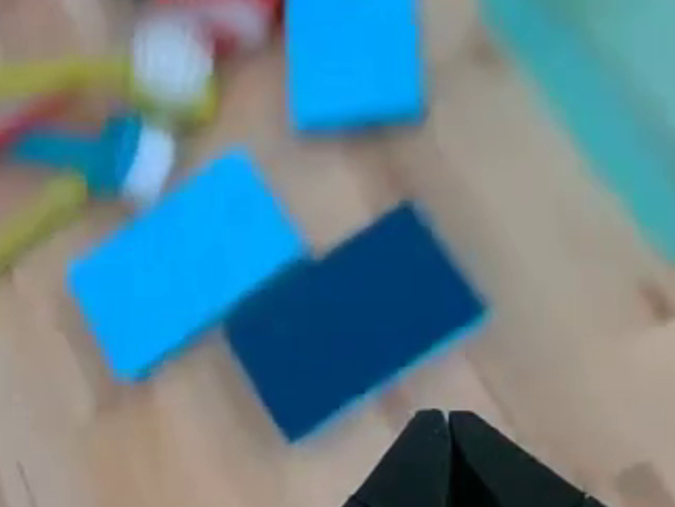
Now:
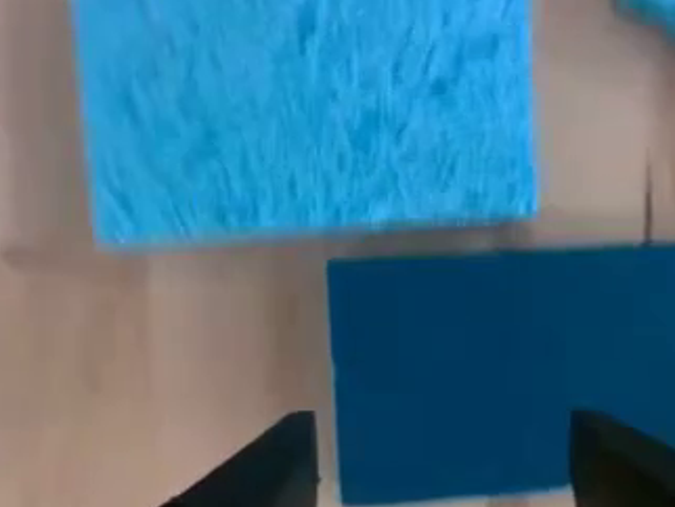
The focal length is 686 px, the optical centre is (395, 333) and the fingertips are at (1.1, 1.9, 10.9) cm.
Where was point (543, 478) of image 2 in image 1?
[392, 364]
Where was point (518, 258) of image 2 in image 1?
[313, 270]
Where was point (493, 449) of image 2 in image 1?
[355, 364]
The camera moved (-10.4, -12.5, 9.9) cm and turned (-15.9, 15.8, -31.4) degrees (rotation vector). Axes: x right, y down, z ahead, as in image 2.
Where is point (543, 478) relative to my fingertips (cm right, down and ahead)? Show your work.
Same point in image 1: (392, 364)
Lens distortion: small
With the camera's turn undone = (392, 364) rotated by (15.9, -15.8, 31.4) degrees = (240, 116)
Disparity in y = 116 - 478 = -362 px
Pixels from centre = 116 - 333 = -217 px
Depth = (focal length * move down - pixels from centre * move ahead) / disparity = (686 * (-12.5) - (-217) * 9.9) / (-362) = (-8575 - (-2148.3)) / (-362) = -6426.7 / (-362) = 17.8 cm
Right of the camera = (x - centre x) * depth / focal length = (543 - 395) * 17.8 / 686 = 3.8 cm
Down from the camera = (y - centre y) * depth / focal length = (478 - 333) * 17.8 / 686 = 3.8 cm
Offset = (right, down, depth) - fingertips = (3.8, 3.8, 17.8) - (1.1, 1.9, 10.9) = (2.7, 1.9, 6.9) cm
If I closed now, would that point be between the fingertips? no
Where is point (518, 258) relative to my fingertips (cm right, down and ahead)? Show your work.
Same point in image 1: (313, 270)
Lens distortion: small
With the camera's turn undone = (313, 270) rotated by (15.9, -15.8, 31.4) degrees = (214, -31)
Disparity in x = 214 - 518 = -304 px
Pixels from centre = 214 - 395 = -181 px
Depth = (focal length * move right - pixels from centre * move ahead) / disparity = (686 * (-10.4) - (-181) * 9.9) / (-304) = (-7134.4 - (-1791.9)) / (-304) = -5342.5 / (-304) = 17.6 cm
Right of the camera = (x - centre x) * depth / focal length = (518 - 395) * 17.6 / 686 = 3.2 cm
Down from the camera = (y - centre y) * depth / focal length = (258 - 333) * 17.6 / 686 = -1.9 cm
Offset = (right, down, depth) - fingertips = (3.2, -1.9, 17.6) - (1.1, 1.9, 10.9) = (2.1, -3.8, 6.7) cm
If I closed now, would that point be between the fingertips? no
